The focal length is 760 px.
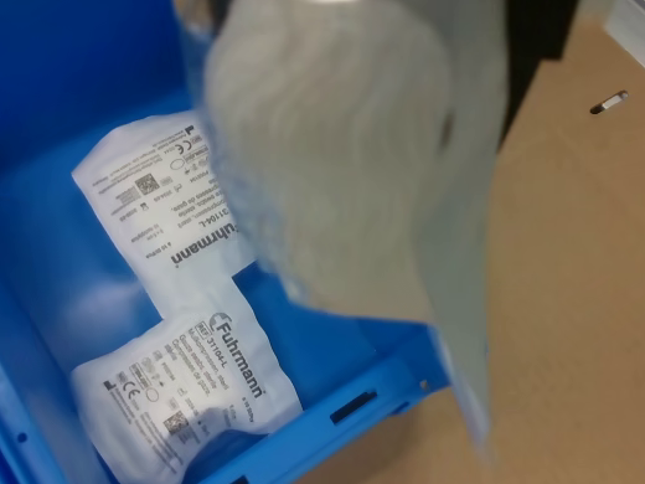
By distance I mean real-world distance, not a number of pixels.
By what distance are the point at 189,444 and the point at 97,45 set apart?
188 millimetres

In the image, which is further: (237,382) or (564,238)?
(564,238)

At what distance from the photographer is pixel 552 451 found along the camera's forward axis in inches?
13.77

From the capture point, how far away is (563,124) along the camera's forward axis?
437 millimetres

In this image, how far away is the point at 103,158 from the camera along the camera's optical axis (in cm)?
36.1

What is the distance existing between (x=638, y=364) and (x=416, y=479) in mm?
123

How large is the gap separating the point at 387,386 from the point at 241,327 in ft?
0.243

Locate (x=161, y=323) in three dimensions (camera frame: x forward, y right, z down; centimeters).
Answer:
(33.5, -7.0, 3.5)

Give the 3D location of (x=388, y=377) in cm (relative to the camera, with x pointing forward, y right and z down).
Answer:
(30.6, 2.7, 5.5)

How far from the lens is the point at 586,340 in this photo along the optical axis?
1.230ft

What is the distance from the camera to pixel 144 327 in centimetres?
35.9

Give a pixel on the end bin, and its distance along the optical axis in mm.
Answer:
[25,106], 372 mm

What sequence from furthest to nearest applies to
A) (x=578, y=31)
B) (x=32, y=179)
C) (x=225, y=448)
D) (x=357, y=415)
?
(x=578, y=31)
(x=32, y=179)
(x=225, y=448)
(x=357, y=415)

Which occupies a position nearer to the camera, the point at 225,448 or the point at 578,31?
the point at 225,448

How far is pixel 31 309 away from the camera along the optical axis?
0.360 meters

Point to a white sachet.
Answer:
(360, 140)

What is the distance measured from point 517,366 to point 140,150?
0.207 metres

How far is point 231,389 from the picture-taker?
1.071ft

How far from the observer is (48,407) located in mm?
274
